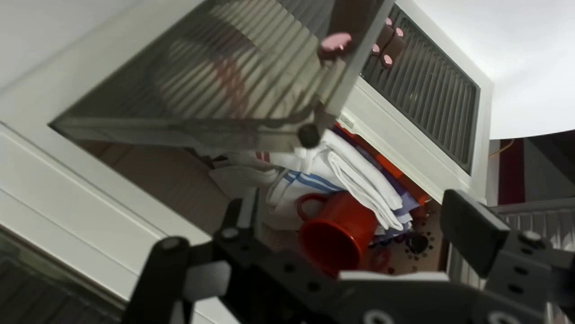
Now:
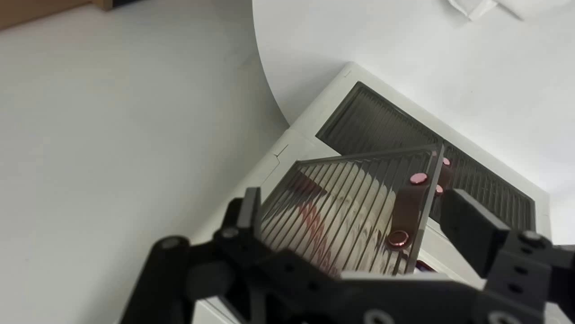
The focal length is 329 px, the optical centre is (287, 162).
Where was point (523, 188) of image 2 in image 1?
[471, 74]
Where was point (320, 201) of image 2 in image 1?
[244, 57]
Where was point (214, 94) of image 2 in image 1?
out of view
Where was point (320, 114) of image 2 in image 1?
out of view
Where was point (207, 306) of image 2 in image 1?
[41, 155]
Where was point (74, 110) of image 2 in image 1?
out of view
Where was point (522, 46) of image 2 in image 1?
out of view
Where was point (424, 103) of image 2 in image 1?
out of view
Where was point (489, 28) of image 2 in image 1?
out of view
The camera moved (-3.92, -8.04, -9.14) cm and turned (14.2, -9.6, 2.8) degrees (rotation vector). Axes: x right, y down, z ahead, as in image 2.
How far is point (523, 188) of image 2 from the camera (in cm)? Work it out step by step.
Match in image 1: (471, 74)
Lens distortion: small
With the camera's turn undone = (471, 74) rotated by (-14.2, 9.6, -2.8) degrees = (539, 142)
Shift in y = 142 - 188 = -46 px
Pixels from centre = 142 - 162 = -20 px
Depth = (focal length · move down - pixels from centre · move ahead) / shift = (329 · (-8.04) - (-20) · (-9.14)) / (-46) = (-2645.16 - 182.8) / (-46) = -2827.96 / (-46) = 61.5 cm
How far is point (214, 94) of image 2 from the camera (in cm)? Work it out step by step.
Match in image 1: out of view, so can't triangulate
Depth ≈ 92.1 cm
